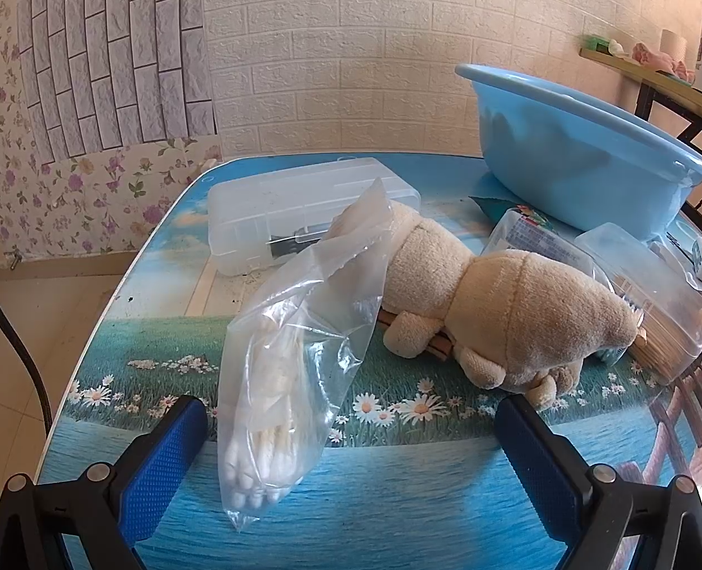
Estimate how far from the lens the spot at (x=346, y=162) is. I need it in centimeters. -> approx. 20.9 cm
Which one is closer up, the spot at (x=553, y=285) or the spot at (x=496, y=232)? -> the spot at (x=553, y=285)
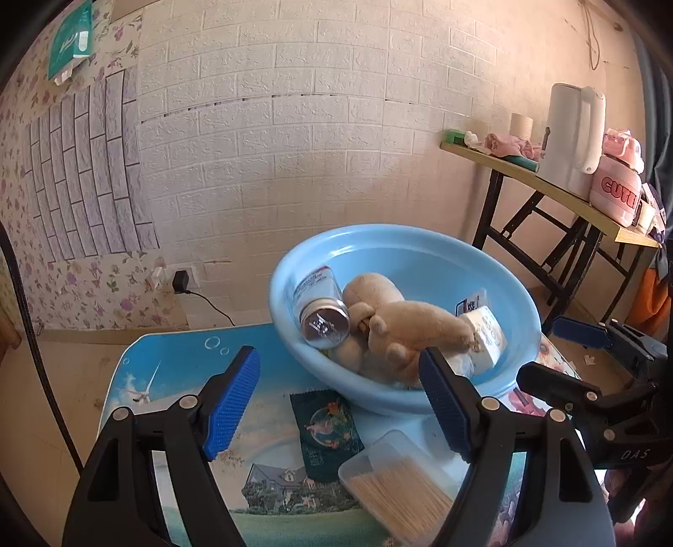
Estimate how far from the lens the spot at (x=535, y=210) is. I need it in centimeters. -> approx. 58.7 cm
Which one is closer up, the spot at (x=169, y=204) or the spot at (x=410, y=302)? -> the spot at (x=410, y=302)
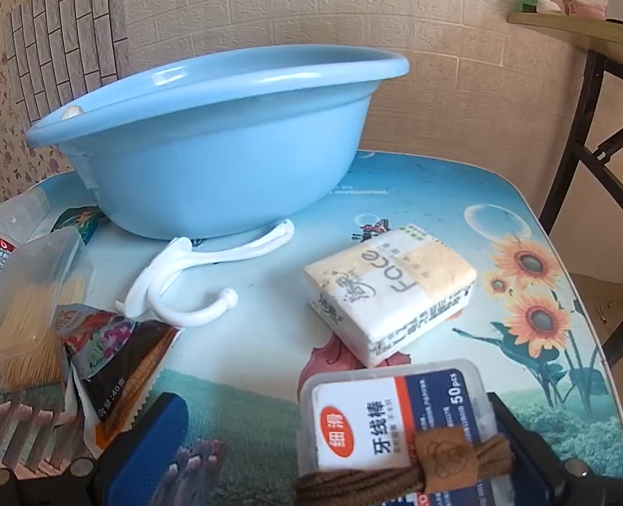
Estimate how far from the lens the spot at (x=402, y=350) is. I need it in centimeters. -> approx. 12.8 cm
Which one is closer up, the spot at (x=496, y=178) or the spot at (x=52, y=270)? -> the spot at (x=52, y=270)
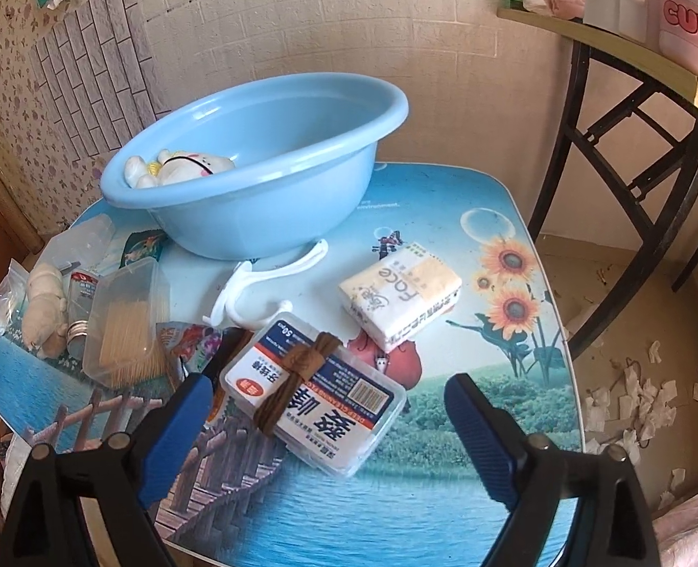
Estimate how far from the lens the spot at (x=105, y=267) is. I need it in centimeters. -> approx. 25.2 cm
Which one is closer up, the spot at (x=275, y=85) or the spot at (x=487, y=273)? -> the spot at (x=487, y=273)
